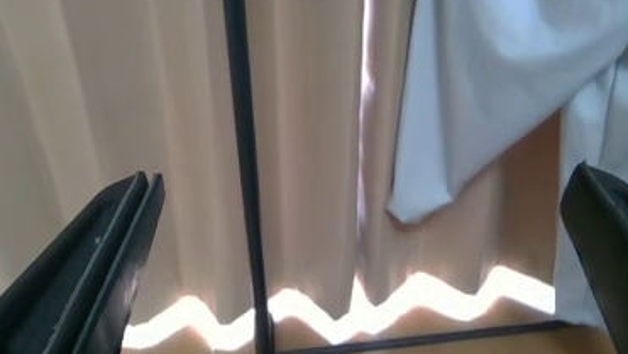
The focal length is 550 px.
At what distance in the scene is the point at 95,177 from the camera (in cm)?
88.7

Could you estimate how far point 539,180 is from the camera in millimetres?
979

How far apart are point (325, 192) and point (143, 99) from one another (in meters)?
0.34

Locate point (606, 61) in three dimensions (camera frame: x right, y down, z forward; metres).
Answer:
(0.335, -0.132, 0.641)

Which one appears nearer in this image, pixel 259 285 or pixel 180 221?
pixel 259 285

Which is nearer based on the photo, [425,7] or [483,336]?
[425,7]

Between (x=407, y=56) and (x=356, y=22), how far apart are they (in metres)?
0.09

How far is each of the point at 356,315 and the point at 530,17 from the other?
66.5cm

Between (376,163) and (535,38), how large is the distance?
334 millimetres

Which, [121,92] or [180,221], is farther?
[180,221]

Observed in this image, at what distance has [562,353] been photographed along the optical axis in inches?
40.10

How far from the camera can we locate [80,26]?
0.76 metres

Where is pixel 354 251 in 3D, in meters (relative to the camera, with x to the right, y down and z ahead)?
(0.073, 0.140, 1.035)

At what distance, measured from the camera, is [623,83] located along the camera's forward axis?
2.120ft

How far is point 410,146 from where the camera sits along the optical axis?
879mm

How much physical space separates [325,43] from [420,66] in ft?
0.47

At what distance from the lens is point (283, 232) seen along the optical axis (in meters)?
1.05

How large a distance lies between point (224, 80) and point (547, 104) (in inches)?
17.87

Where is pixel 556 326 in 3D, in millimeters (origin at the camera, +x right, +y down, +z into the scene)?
(470, 291, 1061)

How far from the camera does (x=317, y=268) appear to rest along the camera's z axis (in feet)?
3.52

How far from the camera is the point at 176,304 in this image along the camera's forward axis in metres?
1.12
